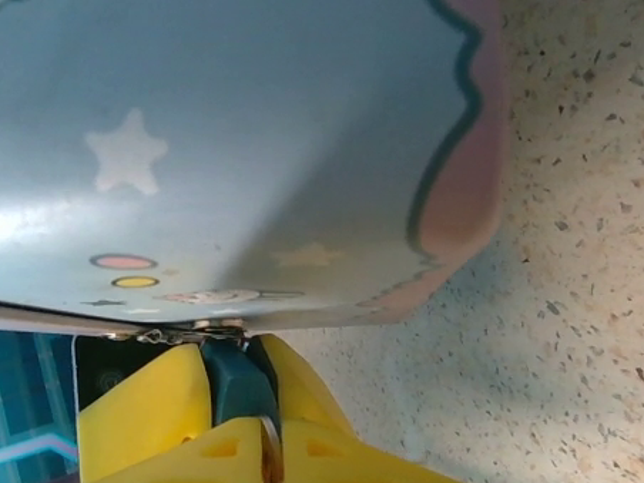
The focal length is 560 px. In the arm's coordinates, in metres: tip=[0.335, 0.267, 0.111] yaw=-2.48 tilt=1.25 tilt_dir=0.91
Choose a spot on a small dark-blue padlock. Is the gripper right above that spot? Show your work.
Small dark-blue padlock: at (234, 379)
Spot straight below the gripper: right of the picture
Gap right in the picture ~ -0.013 m
Gap up in the picture ~ 0.005 m
Picture right, in the arm's axes = (cos(yaw), sin(yaw)) = (cos(-2.48), sin(-2.48)) = (-0.789, -0.614)
Picture up, in the arm's axes = (-sin(yaw), cos(yaw)) = (0.614, -0.789)
Move = gap right * picture right + gap up * picture up = -0.013 * (-0.789, -0.614) + 0.005 * (0.614, -0.789) = (0.013, 0.004) m
Goal = tip + move = (0.335, 0.267) + (0.013, 0.004) = (0.348, 0.271) m
Distance to move = sqrt(0.013**2 + 0.004**2) = 0.014 m
Lined up (within 0.02 m)? 0.014 < 0.02, so yes
